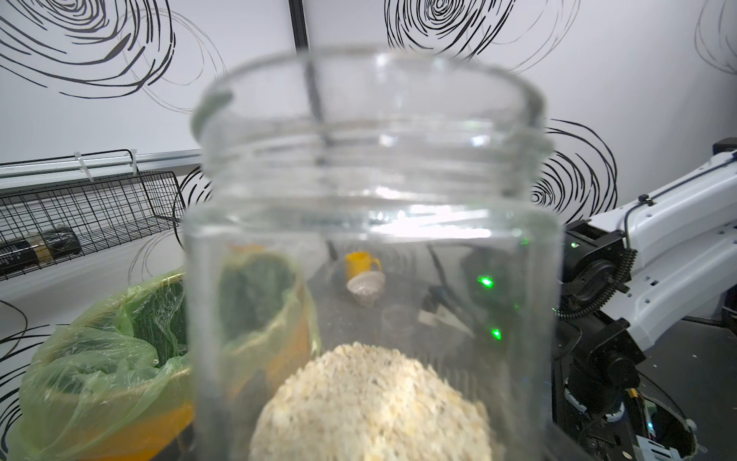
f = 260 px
- How far from the camera would you say the surface at (182,206) is? Give it in inches. Say it as you would aloud.
- Twenty-four inches
- Along the viewing direction, how far away is the surface at (383,409)? Give it in inches. Say it as you would aloud.
- Three inches
- Identify the one closer to the camera: the surface at (162,291) or the surface at (593,277).
- The surface at (593,277)
- camera to the surface at (641,153) longer than camera to the surface at (616,254)? Yes or no?
- Yes
- How far is the surface at (623,86) from where the picture was taken? Give it in inches. Say it as you would aloud.
- Nineteen inches
- How far apart are the surface at (182,206) and the surface at (383,409) in real space, point to point? Give it in inches. Say it as you would aloud.
- Twenty-eight inches
- So how far is the surface at (623,86) from the surface at (593,277)? Give it in inches. Say it as you would aloud.
- Seventeen inches
